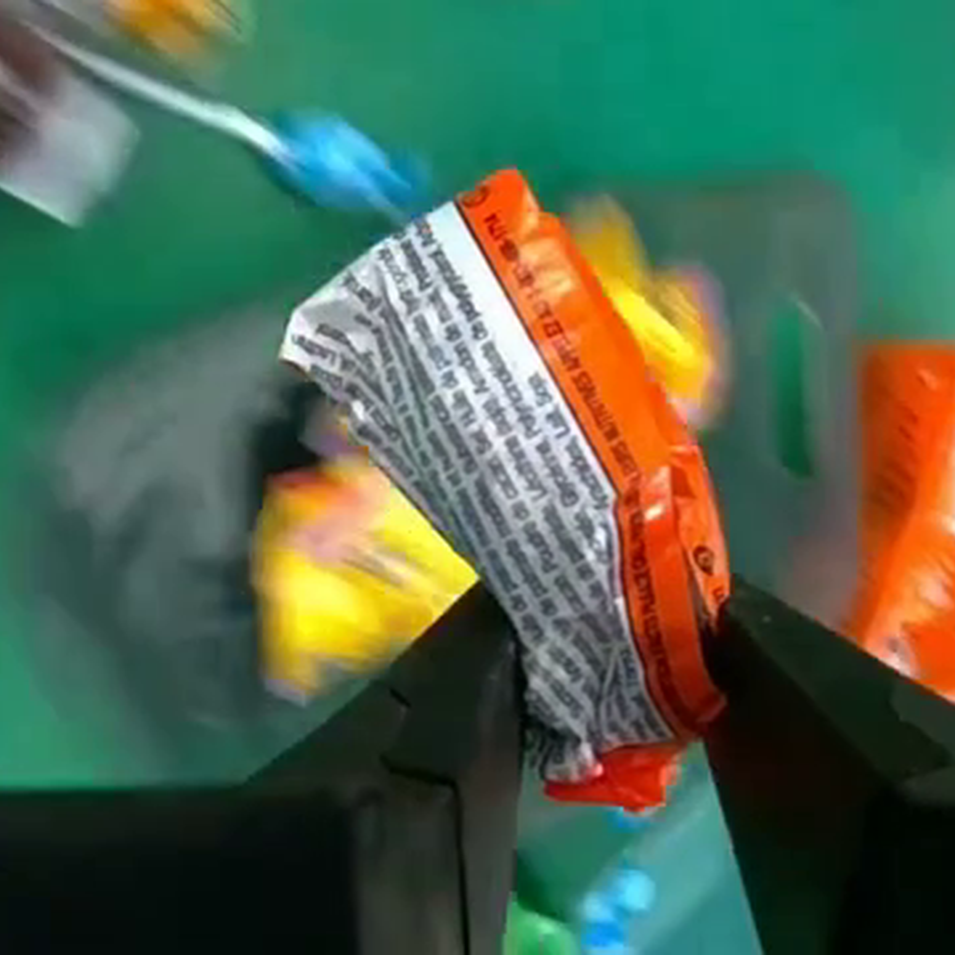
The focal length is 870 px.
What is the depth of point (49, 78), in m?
0.167
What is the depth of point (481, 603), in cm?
9.4
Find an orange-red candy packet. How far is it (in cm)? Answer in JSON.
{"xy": [531, 465], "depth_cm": 8.3}
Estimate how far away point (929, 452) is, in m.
0.306
